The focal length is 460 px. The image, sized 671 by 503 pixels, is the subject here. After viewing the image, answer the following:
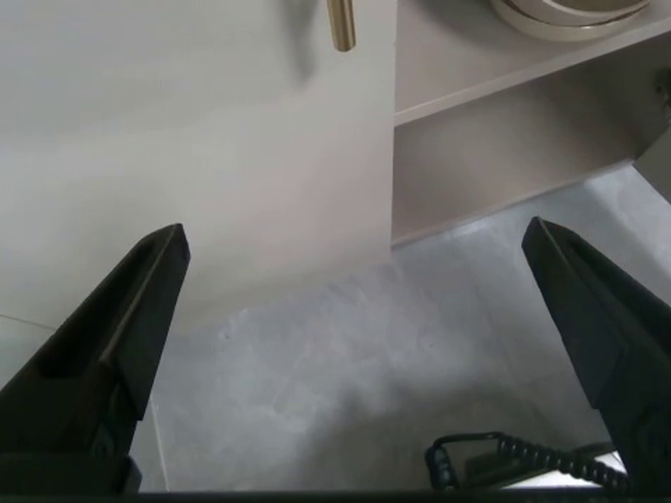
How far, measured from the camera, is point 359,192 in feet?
1.46

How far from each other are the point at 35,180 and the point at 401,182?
48.8 cm

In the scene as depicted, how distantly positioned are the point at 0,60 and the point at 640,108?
2.344ft

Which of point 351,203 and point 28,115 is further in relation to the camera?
point 351,203

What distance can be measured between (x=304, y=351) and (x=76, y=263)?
397mm

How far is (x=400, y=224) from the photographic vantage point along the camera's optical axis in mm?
647

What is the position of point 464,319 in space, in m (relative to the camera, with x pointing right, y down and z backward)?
(0.199, 0.105, -0.711)

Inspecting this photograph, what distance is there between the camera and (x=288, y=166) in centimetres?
35.9

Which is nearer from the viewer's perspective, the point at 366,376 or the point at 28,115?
the point at 28,115

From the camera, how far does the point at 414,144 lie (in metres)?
0.68

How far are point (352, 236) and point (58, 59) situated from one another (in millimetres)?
379

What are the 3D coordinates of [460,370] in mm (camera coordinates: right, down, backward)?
(186, 179, -684)

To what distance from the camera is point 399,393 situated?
678 millimetres

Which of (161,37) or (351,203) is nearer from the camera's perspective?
(161,37)

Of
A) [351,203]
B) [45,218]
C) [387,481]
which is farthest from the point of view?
[387,481]

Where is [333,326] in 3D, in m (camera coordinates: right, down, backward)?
(-0.004, 0.117, -0.717)

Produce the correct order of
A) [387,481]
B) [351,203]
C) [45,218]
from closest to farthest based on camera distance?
[45,218], [351,203], [387,481]

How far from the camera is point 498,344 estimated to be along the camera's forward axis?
2.279 ft

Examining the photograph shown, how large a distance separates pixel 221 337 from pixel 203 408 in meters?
0.11

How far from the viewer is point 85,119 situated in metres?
0.24

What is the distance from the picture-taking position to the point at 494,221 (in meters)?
0.77

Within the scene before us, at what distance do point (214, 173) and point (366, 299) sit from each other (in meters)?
0.44

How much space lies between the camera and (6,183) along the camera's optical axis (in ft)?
0.87
